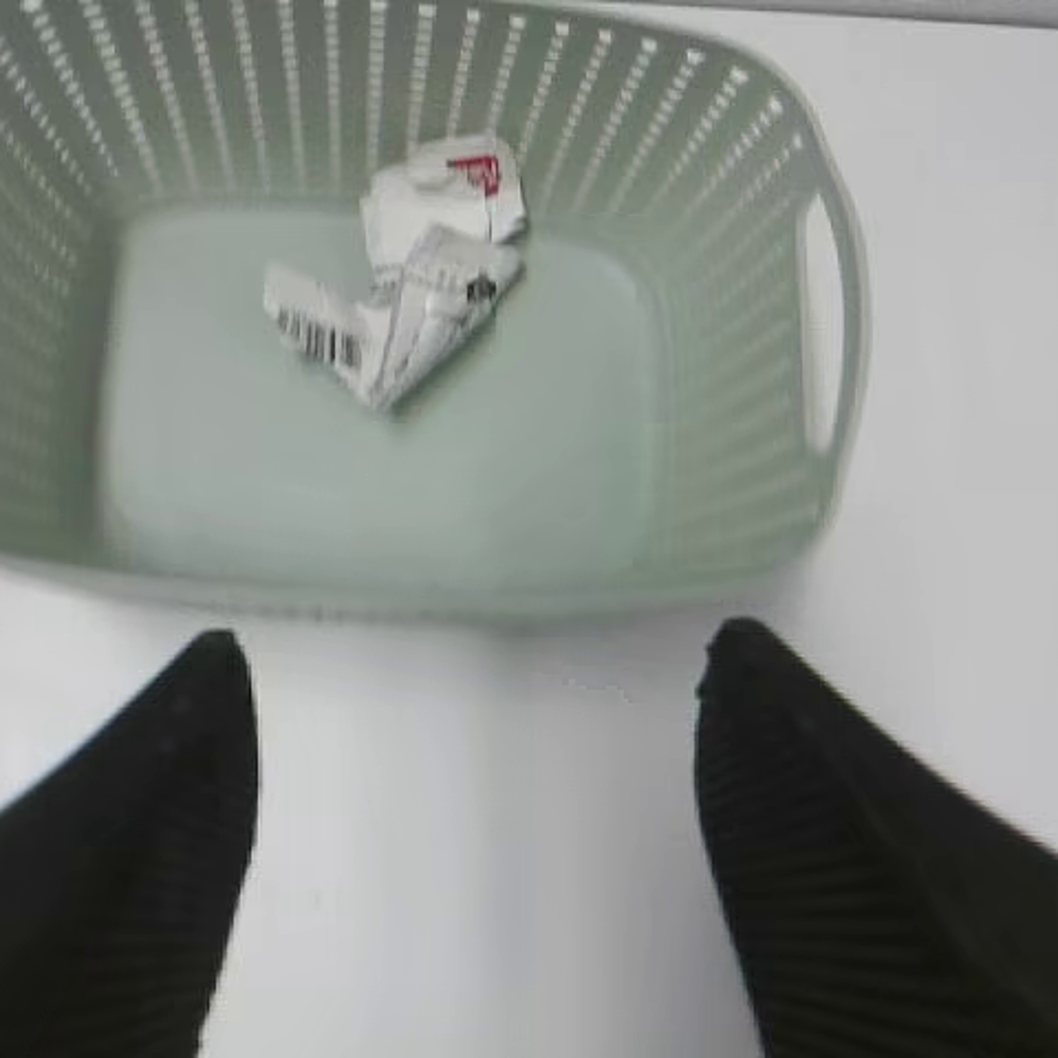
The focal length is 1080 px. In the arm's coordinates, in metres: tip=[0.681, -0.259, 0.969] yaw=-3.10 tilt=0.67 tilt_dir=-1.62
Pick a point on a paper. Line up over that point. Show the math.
Paper: pixel (406, 298)
Spot straight below the gripper: (425, 742)
Error right in the picture: about -0.006 m
Error up in the picture: about 0.115 m
Picture right, in the arm's axes = (cos(yaw), sin(yaw)) = (cos(-3.10), sin(-3.10)) = (-0.999, -0.042)
Picture up, in the arm's axes = (-sin(yaw), cos(yaw)) = (0.042, -0.999)
Move = error right * picture right + error up * picture up = -0.006 * (-0.999, -0.042) + 0.115 * (0.042, -0.999) = (0.011, -0.115) m
Target = tip + move = (0.681, -0.259) + (0.011, -0.115) = (0.692, -0.374) m
Distance to move = sqrt(0.011^2 + (-0.115)^2) = 0.116 m
Already lined up (within 0.02 m)? 0.116 >= 0.02, so no
